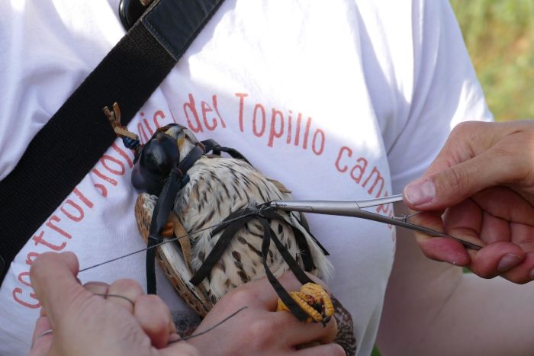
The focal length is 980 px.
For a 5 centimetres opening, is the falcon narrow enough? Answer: No.
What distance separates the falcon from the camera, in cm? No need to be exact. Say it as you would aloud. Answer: Sixty centimetres.
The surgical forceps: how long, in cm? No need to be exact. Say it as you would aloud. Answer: Fourteen centimetres.
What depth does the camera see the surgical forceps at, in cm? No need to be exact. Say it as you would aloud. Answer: Sixty-one centimetres.
